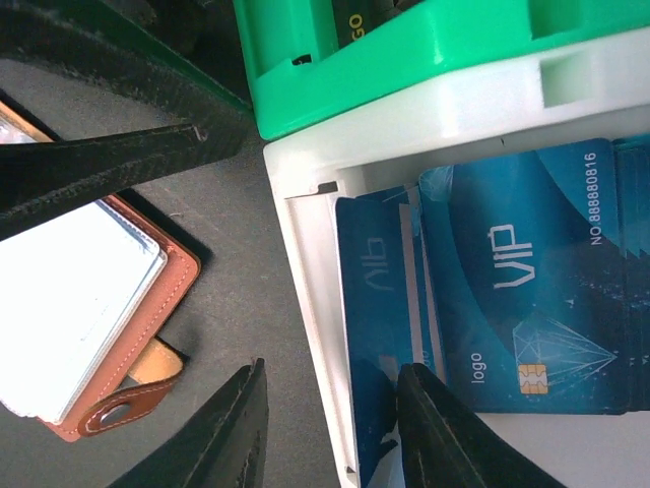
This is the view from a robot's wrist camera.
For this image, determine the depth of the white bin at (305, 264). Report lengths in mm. Roughly 115 millimeters
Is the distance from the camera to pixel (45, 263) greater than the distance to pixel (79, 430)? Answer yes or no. Yes
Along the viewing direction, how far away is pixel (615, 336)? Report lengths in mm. Roughly 126 millimeters
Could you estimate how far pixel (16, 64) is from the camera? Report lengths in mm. Roughly 149 millimeters
